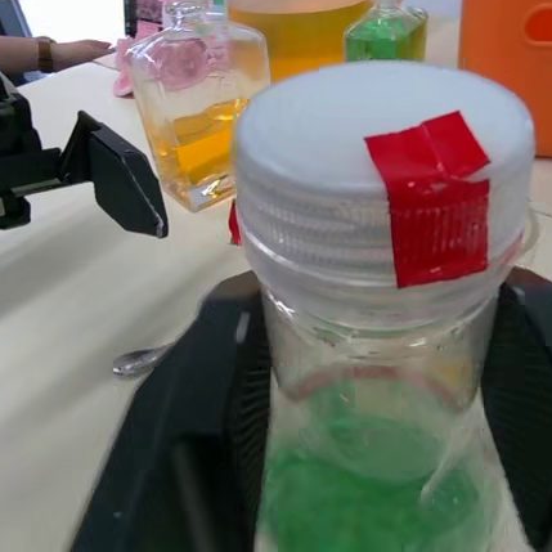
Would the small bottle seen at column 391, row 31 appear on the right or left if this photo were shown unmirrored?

Right.

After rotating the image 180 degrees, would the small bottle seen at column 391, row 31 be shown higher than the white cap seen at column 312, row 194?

No.

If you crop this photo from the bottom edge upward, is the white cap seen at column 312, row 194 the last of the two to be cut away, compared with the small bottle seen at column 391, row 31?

No.

